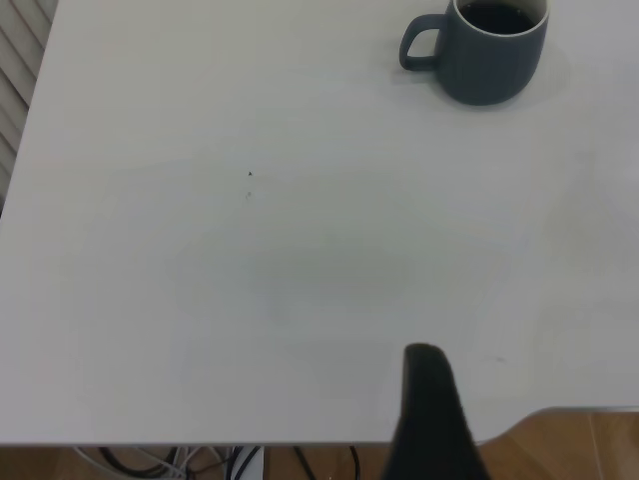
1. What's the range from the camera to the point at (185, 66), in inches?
about 23.5in
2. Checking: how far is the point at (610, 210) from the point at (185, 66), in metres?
about 0.410m
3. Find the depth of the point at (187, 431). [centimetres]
about 44.4cm
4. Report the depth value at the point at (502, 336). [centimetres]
about 46.8cm
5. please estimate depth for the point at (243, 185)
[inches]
about 21.1in
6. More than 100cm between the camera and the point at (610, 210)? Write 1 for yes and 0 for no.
0
